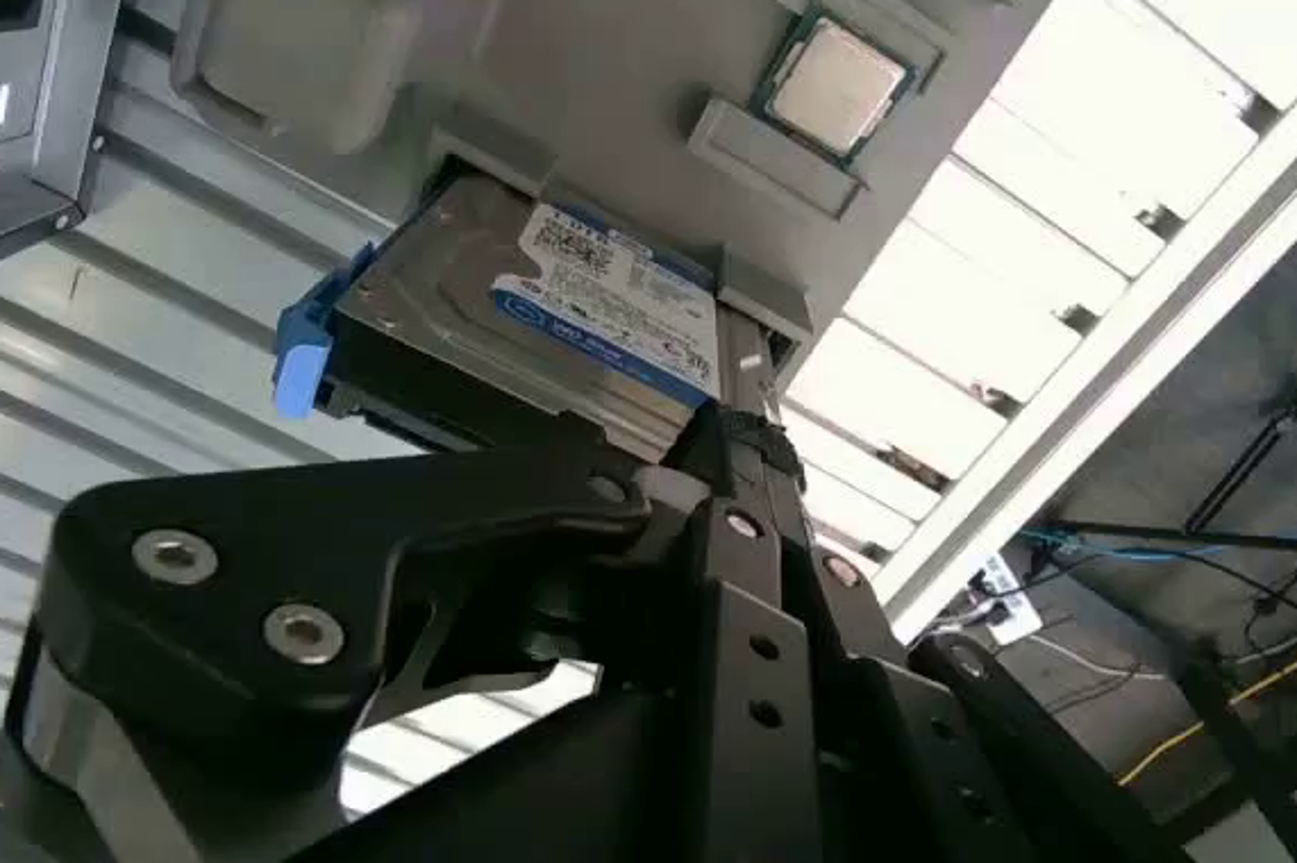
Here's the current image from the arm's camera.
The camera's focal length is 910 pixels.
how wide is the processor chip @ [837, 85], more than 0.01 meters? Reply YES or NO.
YES.
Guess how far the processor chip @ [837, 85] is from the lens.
Looks like 265 millimeters.
